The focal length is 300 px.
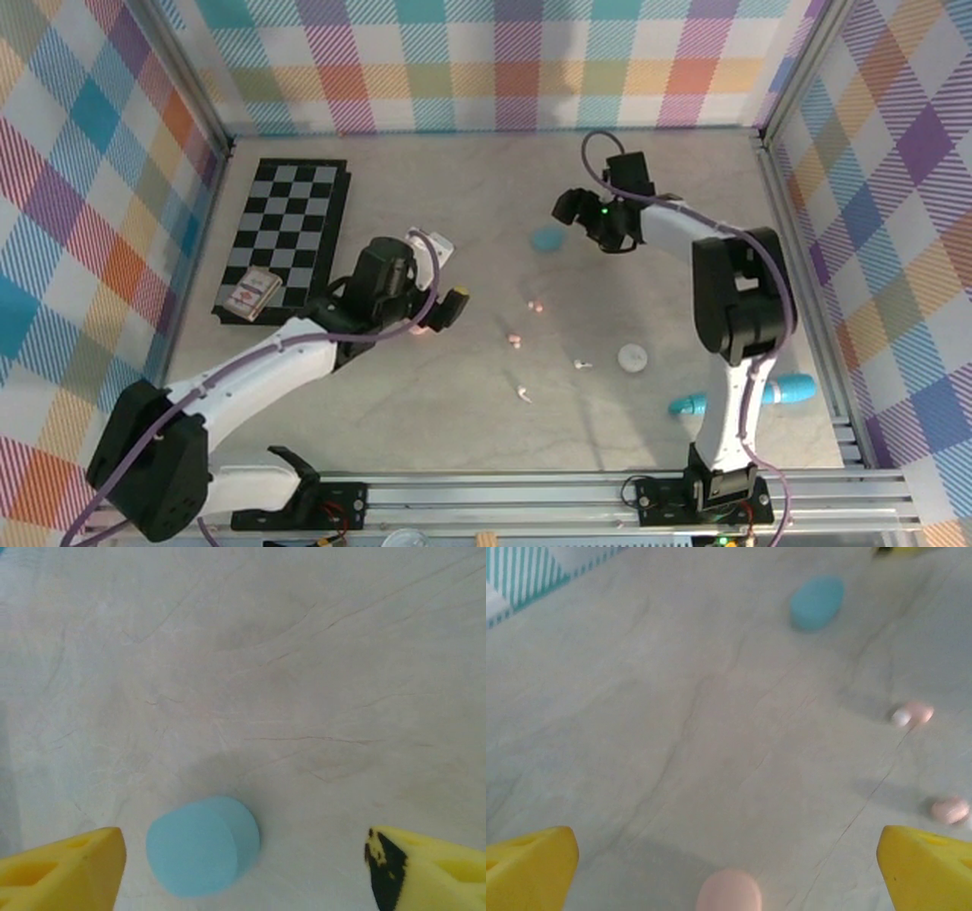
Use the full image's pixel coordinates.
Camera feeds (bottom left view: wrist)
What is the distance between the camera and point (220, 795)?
0.506ft

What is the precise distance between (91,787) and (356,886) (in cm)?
19.2

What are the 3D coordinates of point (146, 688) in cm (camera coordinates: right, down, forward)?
(-5.7, -2.6, 18.2)

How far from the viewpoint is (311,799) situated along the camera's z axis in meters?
0.127

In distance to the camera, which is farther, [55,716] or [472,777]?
[55,716]

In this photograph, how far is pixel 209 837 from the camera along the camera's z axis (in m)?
0.128

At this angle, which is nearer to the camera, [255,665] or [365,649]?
[365,649]

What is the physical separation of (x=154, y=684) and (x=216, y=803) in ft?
0.276

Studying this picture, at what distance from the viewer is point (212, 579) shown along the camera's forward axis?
150 mm

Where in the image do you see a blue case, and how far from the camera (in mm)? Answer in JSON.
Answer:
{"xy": [202, 845], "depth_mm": 130}

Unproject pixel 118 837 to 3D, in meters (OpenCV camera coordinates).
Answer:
(-0.037, 0.032, 0.090)

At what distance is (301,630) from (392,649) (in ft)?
0.121

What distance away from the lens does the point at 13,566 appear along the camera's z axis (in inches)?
11.00

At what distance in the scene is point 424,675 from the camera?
10.1 centimetres

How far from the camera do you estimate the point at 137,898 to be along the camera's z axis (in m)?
0.200

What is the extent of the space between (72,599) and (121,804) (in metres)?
0.159

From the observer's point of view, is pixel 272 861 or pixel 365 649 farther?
pixel 272 861

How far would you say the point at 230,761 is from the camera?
15.0 cm
